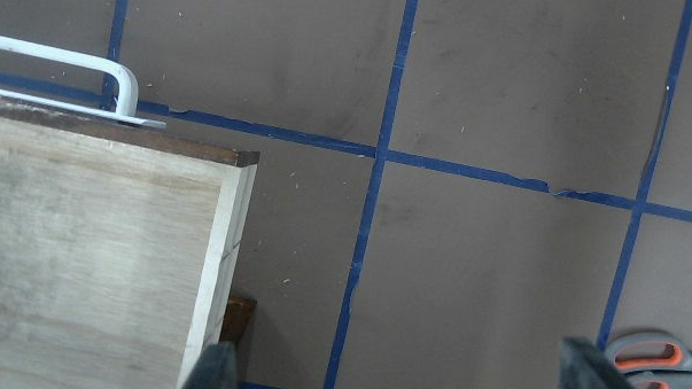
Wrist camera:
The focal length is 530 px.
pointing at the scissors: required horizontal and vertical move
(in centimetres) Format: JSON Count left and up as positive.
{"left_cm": -26.8, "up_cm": -16.6}
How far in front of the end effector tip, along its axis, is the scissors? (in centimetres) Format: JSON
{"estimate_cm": 32.0}
